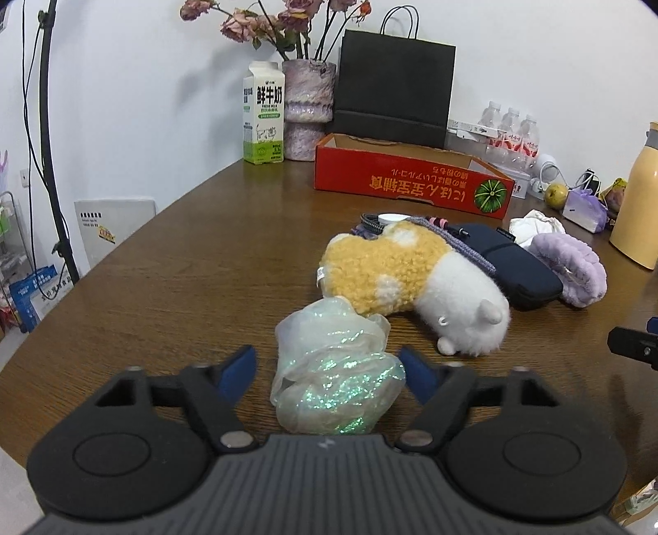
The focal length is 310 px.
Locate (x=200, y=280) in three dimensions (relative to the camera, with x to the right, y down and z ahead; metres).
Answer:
(-0.106, 0.006, 0.240)

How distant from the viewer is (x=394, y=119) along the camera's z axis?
0.605m

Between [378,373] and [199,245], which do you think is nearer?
[378,373]

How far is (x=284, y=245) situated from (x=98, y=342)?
0.196 meters

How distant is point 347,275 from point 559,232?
270 mm

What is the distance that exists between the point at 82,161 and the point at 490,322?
1.241 meters

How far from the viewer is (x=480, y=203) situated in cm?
44.5

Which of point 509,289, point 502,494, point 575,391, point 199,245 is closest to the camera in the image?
point 502,494

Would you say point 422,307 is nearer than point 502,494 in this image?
No

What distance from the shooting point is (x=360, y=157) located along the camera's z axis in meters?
0.434

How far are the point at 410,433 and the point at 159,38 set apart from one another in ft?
3.371

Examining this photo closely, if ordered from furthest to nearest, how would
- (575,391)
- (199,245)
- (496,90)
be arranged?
(496,90) > (199,245) > (575,391)

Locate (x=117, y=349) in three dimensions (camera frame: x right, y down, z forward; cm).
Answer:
(-13.9, 5.0, 16.5)

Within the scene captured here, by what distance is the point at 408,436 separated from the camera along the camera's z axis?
6.1 centimetres

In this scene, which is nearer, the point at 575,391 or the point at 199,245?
the point at 575,391

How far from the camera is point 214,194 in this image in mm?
436

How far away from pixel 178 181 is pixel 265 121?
1.318ft

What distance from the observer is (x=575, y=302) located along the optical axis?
23.4 cm

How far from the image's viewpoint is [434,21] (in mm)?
548

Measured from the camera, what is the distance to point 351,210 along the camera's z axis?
40.6 centimetres

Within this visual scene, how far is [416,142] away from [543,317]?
0.516 meters

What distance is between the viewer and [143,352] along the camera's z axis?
0.547 ft

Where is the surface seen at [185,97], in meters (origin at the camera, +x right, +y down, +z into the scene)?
(-0.399, -0.497, 0.694)
